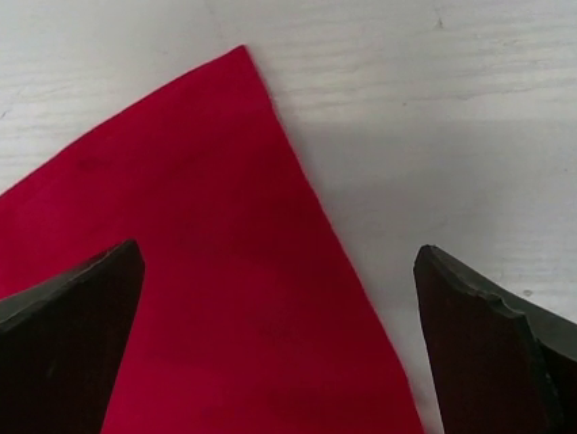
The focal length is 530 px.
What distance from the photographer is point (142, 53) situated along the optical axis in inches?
6.59

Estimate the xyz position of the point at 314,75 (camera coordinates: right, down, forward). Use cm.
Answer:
(0.8, -4.3, 15.8)

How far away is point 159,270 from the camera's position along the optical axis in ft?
0.610

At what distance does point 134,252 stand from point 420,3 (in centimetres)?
10.6

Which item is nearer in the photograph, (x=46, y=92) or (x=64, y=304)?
(x=64, y=304)

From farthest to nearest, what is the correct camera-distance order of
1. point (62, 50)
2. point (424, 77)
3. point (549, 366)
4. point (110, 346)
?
point (62, 50) > point (424, 77) > point (110, 346) > point (549, 366)

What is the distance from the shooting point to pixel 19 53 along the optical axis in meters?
0.176

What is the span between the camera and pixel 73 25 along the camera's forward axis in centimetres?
16.9

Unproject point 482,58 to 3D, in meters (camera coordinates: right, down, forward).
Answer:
(0.055, -0.045, 0.148)

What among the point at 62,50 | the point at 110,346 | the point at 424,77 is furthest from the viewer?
the point at 62,50

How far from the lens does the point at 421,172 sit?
159 millimetres

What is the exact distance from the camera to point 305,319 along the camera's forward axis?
0.590 feet

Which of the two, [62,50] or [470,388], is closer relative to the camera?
[470,388]

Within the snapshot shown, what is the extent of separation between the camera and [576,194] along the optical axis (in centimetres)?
15.2

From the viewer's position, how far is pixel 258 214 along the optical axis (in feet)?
0.569

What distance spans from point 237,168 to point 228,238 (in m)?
0.024

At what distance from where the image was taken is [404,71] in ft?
0.502

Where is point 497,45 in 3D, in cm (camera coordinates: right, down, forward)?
(5.9, -4.8, 14.6)

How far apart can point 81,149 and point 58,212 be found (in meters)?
0.025

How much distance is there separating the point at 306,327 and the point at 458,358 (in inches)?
2.98

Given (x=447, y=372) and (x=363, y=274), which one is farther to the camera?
(x=363, y=274)

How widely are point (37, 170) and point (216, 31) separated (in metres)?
0.081

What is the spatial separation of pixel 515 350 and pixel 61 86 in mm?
159
